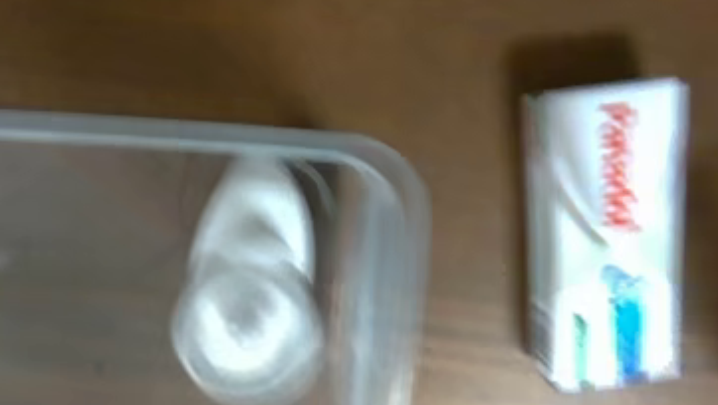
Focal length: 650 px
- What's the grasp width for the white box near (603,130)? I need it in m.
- 0.058 meters.
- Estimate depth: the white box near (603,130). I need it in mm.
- 241 millimeters.
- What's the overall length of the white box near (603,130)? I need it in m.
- 0.123 meters.
